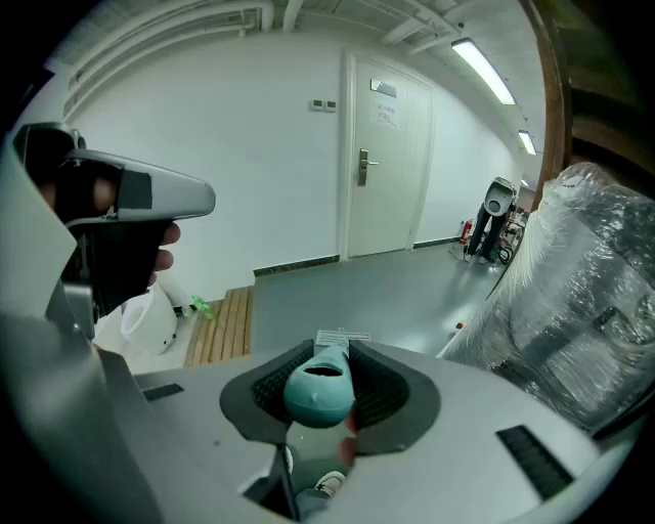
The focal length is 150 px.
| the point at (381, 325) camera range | 4.0 ft |
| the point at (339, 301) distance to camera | 4.7 ft |
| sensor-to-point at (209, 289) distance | 5.1 ft |
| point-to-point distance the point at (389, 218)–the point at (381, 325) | 4.5 ft |
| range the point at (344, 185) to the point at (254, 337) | 5.3 ft |
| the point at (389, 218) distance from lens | 6.3 ft |
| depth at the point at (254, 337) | 3.6 ft |
